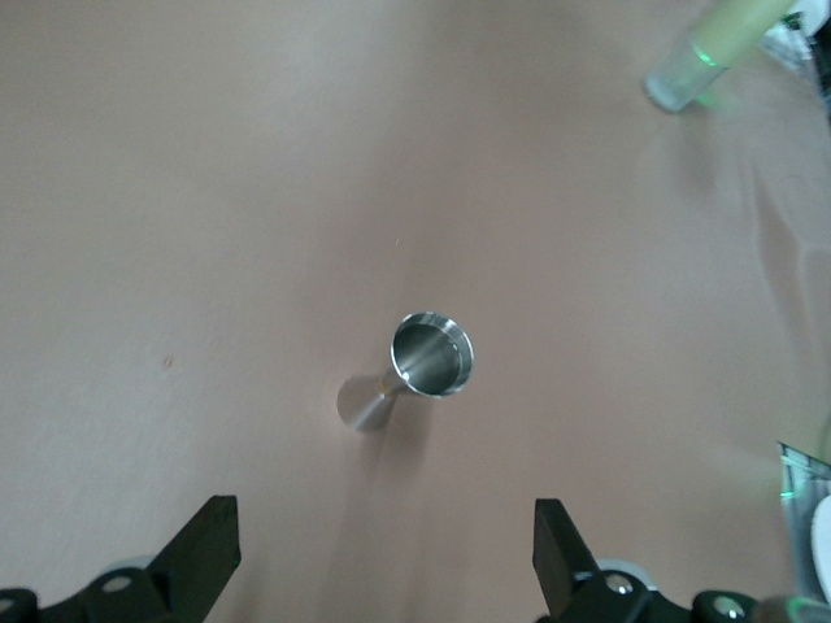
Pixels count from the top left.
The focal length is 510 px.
Say how far the tool tip is from the jigger @ <431, 351>. Round it. Write numbers in words.
Thirteen centimetres
